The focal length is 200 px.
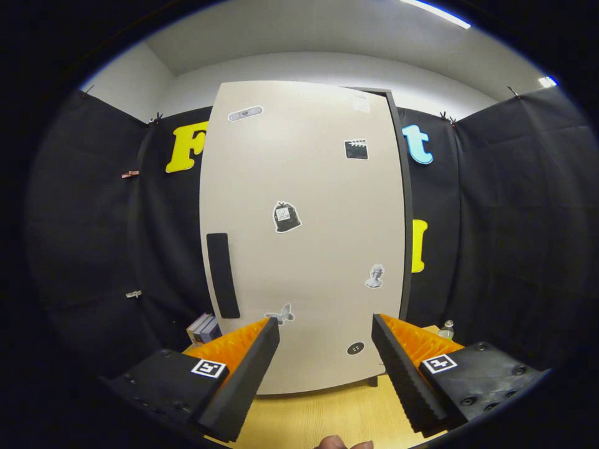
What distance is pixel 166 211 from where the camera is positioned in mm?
798

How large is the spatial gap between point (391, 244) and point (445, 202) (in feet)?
2.77

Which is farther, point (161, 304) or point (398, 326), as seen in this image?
point (161, 304)

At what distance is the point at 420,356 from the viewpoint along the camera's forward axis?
0.228 ft

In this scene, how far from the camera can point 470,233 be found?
82.2 centimetres

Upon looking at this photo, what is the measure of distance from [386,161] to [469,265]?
968 mm

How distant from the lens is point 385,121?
0.34 metres

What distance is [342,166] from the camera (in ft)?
1.06

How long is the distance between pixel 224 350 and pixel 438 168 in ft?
3.94

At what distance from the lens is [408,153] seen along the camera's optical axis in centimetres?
88.6

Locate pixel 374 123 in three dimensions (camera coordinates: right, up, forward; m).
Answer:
(0.141, 0.233, 0.339)

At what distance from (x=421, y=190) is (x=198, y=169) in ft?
3.54

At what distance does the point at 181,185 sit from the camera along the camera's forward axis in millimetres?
812

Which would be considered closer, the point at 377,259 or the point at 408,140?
the point at 377,259

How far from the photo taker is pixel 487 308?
0.61m

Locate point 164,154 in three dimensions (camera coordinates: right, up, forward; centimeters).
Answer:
(-69.4, 40.4, 81.3)

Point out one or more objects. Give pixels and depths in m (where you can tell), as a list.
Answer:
- wooden table (331, 411)
- small bottle (448, 329): 0.455 m
- door (319, 187)
- dark vertical handle strip (222, 275)

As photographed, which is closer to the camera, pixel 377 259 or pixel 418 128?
pixel 377 259
